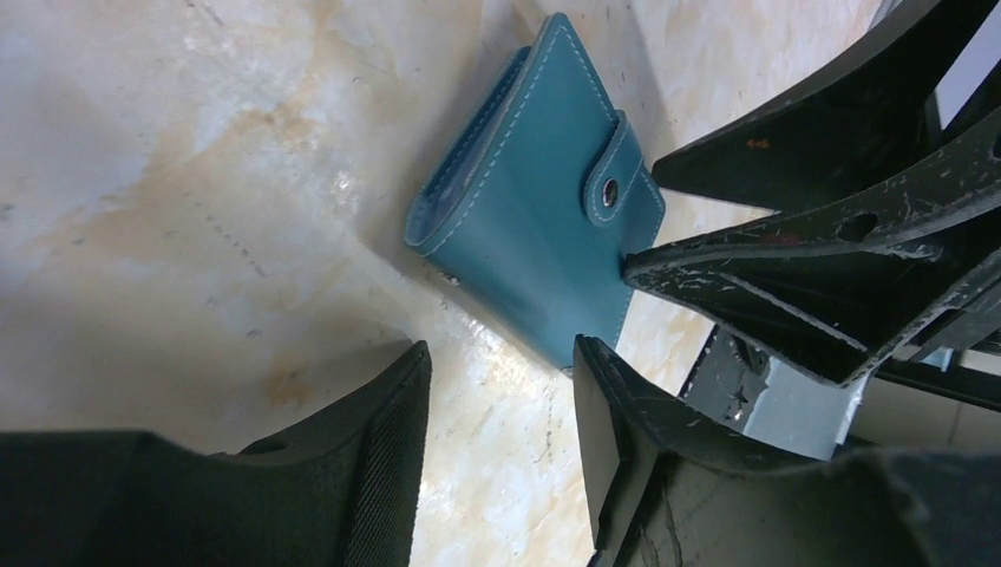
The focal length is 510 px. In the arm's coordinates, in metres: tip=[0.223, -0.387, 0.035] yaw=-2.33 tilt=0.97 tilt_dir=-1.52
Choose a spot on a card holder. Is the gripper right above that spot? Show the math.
Card holder: pixel (536, 206)
Where the gripper would land: (463, 333)
Error right in the image ~ 0.009 m
Error up in the image ~ 0.042 m
Image right, in the arm's axes = (cos(yaw), sin(yaw)) = (cos(-2.33), sin(-2.33)) = (-0.688, -0.725)
Image up, in the arm's axes = (-sin(yaw), cos(yaw)) = (0.725, -0.688)
Move = error right * image right + error up * image up = 0.009 * (-0.688, -0.725) + 0.042 * (0.725, -0.688) = (0.024, -0.035) m
Goal = tip + move = (0.223, -0.387) + (0.024, -0.035) = (0.247, -0.422) m
Distance to move = sqrt(0.024**2 + (-0.035)**2) = 0.042 m
Lined up (within 0.02 m)? 0.042 >= 0.02, so no
